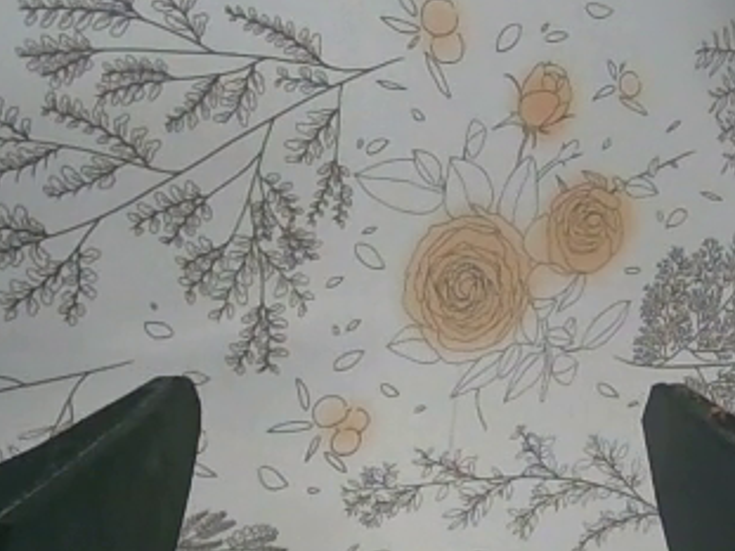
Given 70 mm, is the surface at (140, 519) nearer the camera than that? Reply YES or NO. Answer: NO
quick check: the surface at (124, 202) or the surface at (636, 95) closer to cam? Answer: surface at (124, 202)
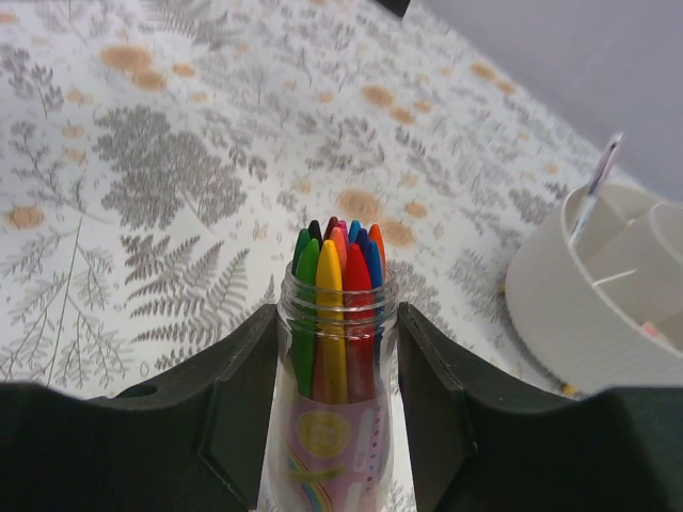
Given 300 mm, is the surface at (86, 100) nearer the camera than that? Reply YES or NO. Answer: NO
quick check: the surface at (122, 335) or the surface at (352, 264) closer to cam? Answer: surface at (352, 264)
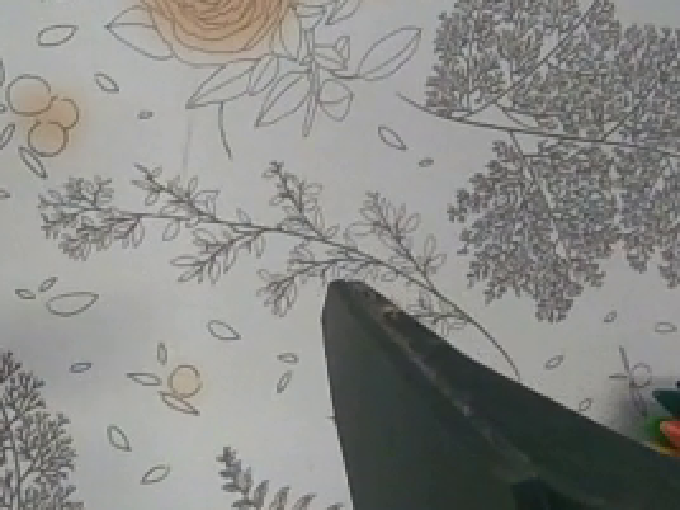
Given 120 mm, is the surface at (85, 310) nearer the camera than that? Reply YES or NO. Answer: NO
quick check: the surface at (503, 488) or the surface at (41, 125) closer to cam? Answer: surface at (503, 488)
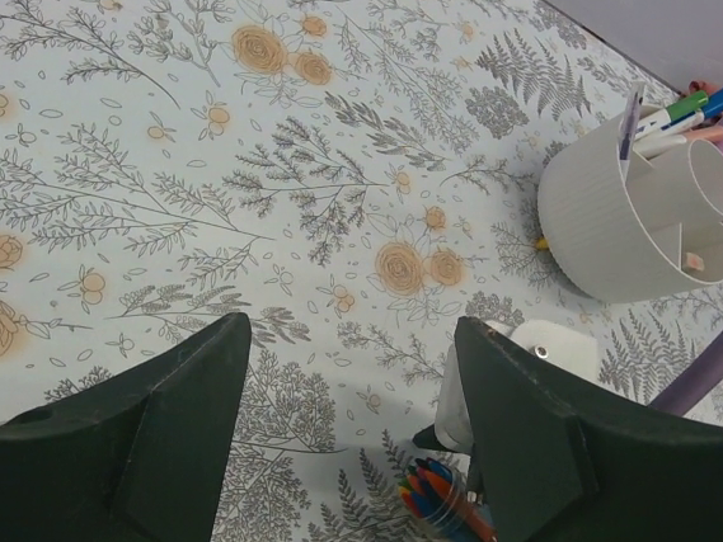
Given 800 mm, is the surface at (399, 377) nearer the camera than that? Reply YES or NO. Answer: YES
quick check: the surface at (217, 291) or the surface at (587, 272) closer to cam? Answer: surface at (217, 291)
